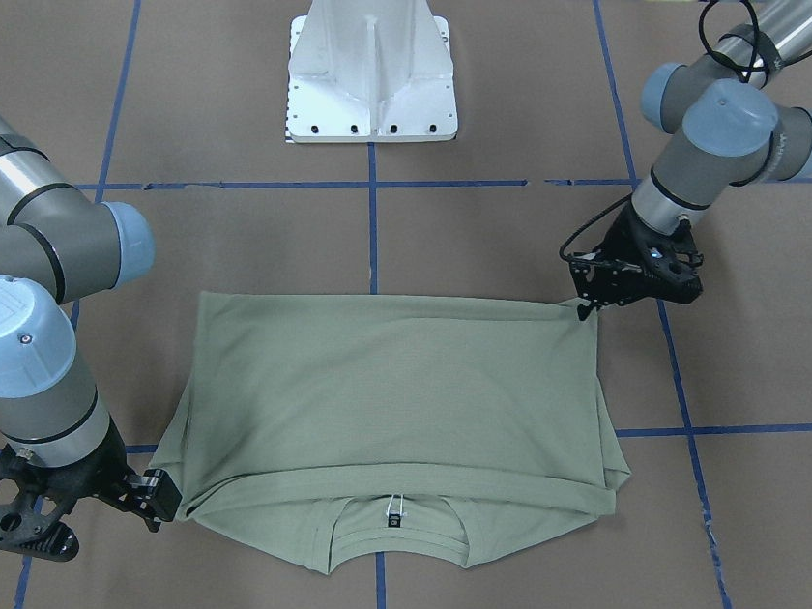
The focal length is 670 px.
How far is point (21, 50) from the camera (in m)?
1.074
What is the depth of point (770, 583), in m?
0.783
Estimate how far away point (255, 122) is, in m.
1.036
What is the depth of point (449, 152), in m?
1.026
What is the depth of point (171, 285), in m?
0.917
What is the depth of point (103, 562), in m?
0.758
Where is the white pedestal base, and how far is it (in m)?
(360, 70), 0.976 m
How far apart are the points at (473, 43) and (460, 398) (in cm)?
64.6
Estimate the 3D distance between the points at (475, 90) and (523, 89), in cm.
8.0
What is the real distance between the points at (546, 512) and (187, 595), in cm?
42.4
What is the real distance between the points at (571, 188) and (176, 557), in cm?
74.7
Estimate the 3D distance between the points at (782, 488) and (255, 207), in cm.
80.4
